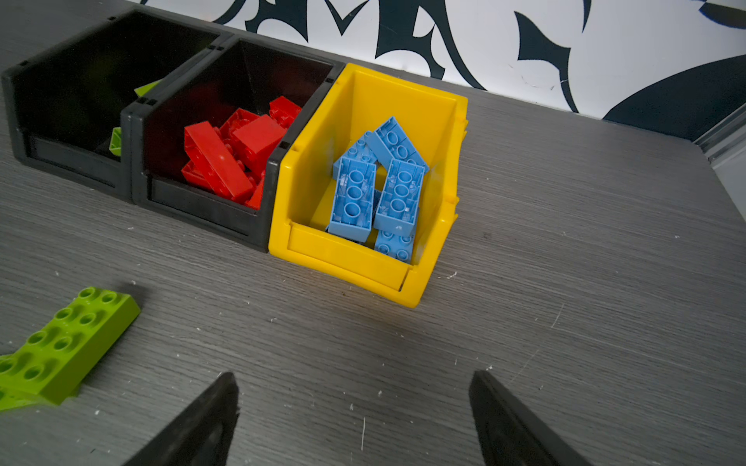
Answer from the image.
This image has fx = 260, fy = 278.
The blue brick at (389, 143), left or right of the fingertips, and how much? No need to be exact. Say it as you would aloud.

Three centimetres to the right.

Looking at this wrist-camera photo, should the end effector go up or down to be pointed right at the red lego at (283, 110)?

Up.

What's the planar correction from the current tool axis to the yellow container at (369, 96)? No need to be exact. Say it as you would aloud.

One centimetre to the right; nine centimetres up.

Please state the horizontal and vertical adjustment that aligns the gripper's axis with the black bin at (262, 68). No need to be exact. Say it as you would aloud.

Ten centimetres to the left; eleven centimetres up.

Report the distance the red lego at (283, 110) lies ahead of the fingertips along the gripper's heading. No need to be exact. Say it as you would aloud.

Twenty-five centimetres.

What's the depth to the yellow container at (369, 96)? No need to be exact. Say it as you would aloud.

Twenty-six centimetres.

How far apart sideways are the gripper tips and the red lego at (283, 110), and in what direction? No need to be exact. Say it as you would aloud.

Eight centimetres to the left.

